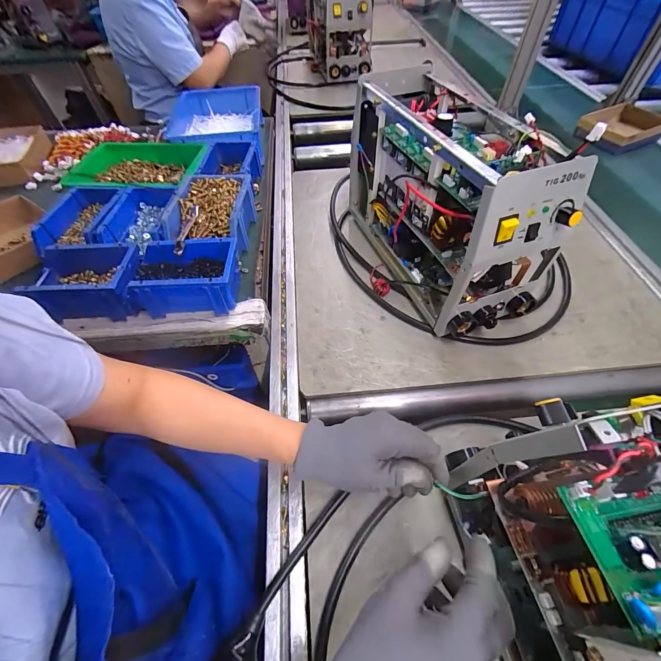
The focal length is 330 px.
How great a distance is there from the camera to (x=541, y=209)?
36.2cm

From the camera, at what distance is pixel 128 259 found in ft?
1.603

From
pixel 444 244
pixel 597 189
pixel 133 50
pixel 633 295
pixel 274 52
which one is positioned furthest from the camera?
pixel 274 52

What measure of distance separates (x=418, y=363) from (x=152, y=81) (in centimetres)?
133.4

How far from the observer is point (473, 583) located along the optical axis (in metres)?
0.239

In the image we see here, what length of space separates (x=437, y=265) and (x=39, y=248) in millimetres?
649

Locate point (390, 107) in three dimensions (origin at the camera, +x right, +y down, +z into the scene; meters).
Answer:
(0.085, -0.316, 0.462)

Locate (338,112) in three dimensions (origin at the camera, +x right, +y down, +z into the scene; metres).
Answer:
(0.026, -0.681, 1.020)

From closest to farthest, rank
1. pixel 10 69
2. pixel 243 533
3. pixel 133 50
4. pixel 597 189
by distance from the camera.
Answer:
pixel 243 533, pixel 597 189, pixel 133 50, pixel 10 69

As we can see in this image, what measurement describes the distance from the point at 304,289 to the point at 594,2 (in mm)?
1648

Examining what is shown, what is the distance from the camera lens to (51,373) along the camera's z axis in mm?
255

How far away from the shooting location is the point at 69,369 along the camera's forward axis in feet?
0.874

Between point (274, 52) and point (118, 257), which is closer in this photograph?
point (118, 257)

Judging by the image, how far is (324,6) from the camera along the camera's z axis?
1.105 m

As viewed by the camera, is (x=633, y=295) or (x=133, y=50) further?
(x=133, y=50)

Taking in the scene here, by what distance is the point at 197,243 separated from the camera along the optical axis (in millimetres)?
507

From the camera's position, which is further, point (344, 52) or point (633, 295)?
point (344, 52)

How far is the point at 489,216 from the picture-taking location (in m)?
0.343

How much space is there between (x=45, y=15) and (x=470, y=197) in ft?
7.056

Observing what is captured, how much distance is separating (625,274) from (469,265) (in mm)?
399

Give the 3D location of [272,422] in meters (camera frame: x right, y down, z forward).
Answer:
(-0.060, 0.095, 0.336)

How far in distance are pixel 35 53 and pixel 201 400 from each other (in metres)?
2.234

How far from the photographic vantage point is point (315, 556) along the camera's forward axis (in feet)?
1.116
